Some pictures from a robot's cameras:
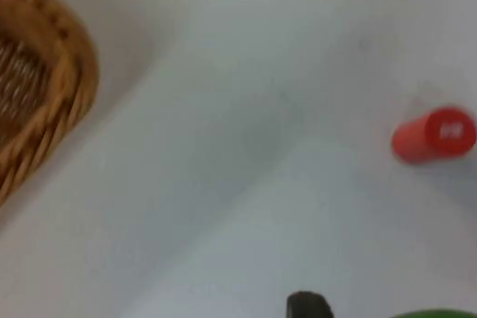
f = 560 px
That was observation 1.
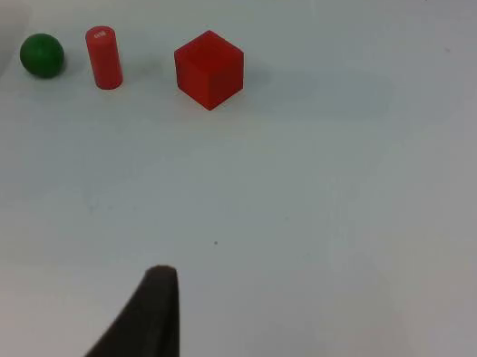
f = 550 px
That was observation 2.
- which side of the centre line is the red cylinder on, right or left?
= left
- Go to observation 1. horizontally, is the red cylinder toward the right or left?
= right
